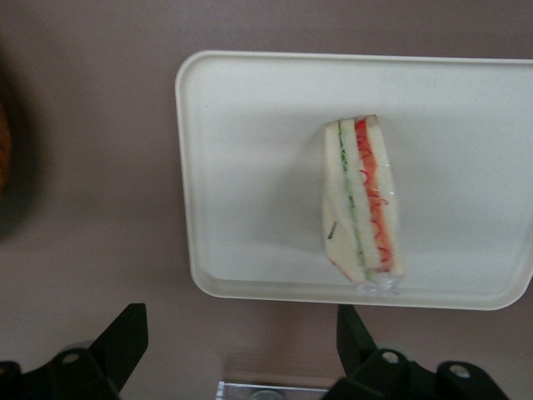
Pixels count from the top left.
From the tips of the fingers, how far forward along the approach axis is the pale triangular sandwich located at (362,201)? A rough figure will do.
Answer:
10 cm
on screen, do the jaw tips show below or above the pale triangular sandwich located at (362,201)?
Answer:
below
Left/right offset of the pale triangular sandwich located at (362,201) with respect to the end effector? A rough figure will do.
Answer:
9 cm right
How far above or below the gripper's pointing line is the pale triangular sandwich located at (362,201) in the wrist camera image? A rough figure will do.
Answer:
4 cm up
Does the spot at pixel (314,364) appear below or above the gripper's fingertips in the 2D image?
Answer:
below
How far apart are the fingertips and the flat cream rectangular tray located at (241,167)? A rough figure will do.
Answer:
19 cm
